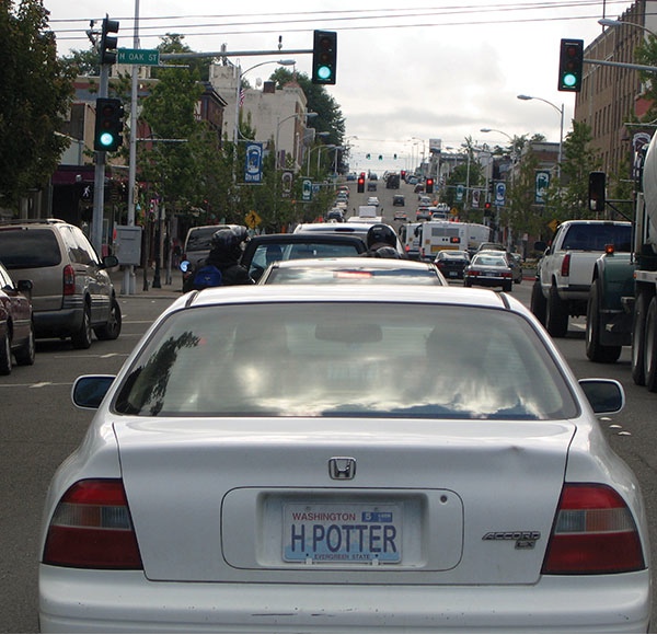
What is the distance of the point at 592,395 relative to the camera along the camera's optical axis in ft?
18.8

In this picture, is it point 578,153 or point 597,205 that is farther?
point 578,153

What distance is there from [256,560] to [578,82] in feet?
85.2

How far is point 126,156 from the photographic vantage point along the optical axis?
51.3 meters

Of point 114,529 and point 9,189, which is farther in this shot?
point 9,189

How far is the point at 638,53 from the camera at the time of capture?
52.0m

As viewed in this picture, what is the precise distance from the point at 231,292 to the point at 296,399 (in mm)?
894

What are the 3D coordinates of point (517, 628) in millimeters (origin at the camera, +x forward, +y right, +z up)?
(3891, 519, -856)

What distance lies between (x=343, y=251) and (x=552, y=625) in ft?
41.0

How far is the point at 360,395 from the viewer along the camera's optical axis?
14.8 feet

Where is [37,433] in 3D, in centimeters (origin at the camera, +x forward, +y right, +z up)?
(1198, -246, -98)

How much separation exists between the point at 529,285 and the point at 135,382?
63.3 metres

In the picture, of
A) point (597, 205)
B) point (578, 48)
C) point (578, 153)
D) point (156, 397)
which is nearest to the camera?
point (156, 397)

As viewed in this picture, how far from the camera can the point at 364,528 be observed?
13.1 ft

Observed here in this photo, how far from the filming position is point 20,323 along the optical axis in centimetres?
1773

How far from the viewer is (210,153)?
206 ft

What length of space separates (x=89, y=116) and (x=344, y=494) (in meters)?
57.8

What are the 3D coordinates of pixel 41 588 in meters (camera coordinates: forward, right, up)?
(4.07, -0.83, -0.78)

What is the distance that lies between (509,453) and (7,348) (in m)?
13.5

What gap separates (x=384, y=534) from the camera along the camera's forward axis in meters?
3.98

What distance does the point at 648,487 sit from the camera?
969 cm

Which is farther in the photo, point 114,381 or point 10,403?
point 10,403

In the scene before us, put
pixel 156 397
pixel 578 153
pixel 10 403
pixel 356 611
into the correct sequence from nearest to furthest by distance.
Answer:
pixel 356 611 < pixel 156 397 < pixel 10 403 < pixel 578 153
